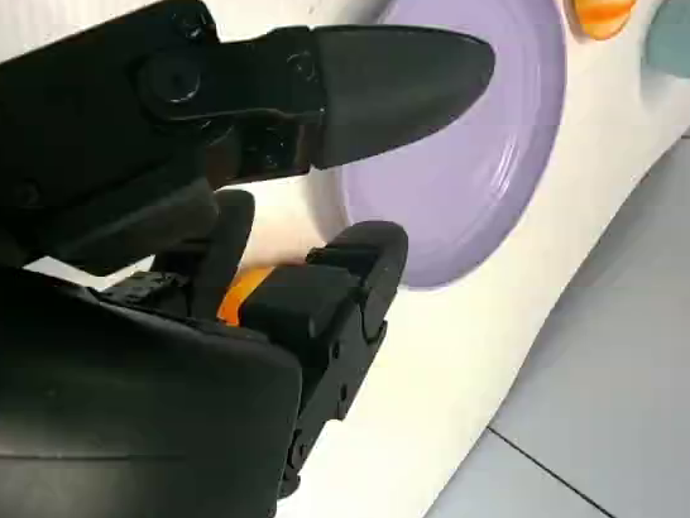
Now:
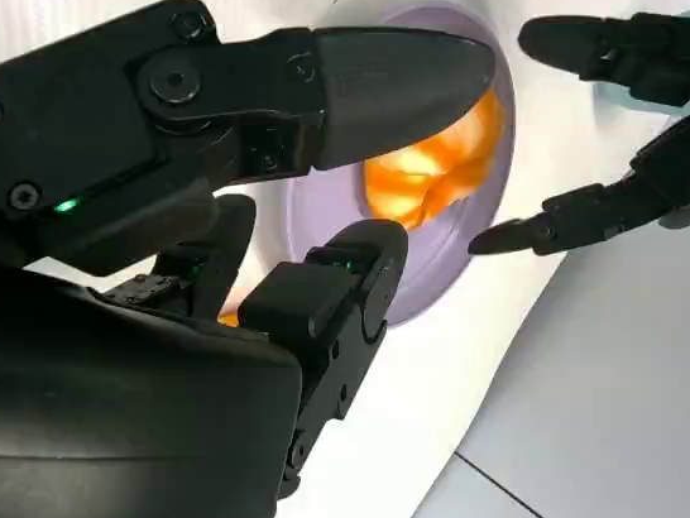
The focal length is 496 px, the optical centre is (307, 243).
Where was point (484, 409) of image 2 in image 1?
[517, 387]
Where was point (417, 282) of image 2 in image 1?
[460, 245]
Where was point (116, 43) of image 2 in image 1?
on the gripper
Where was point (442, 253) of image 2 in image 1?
[486, 217]
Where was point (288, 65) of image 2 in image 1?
on the gripper
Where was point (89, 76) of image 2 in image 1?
on the gripper
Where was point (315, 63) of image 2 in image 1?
on the gripper
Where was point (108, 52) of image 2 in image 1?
on the gripper
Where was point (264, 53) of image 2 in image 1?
on the gripper
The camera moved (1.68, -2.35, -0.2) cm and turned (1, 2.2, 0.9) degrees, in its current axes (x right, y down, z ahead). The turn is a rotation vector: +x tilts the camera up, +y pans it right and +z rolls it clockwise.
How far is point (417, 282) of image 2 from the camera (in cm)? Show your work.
Same point in image 1: (460, 245)
Lens distortion: small
With the camera's turn undone = (460, 245) rotated by (-1, -2.2, -0.9) degrees = (439, 251)
Disparity in y = 251 - 282 = -31 px
Pixels from centre = 251 - 243 = 8 px
Depth = (focal length * move down - pixels from centre * move ahead) / disparity = (496 * (-2.35) - 8 * (-0.2)) / (-31) = (-1165.6 - (-1.6)) / (-31) = -1164 / (-31) = 37.5 cm
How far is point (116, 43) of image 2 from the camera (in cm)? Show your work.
Same point in image 1: it moves with the camera, so can't triangulate
Estimated depth: about 7.6 cm
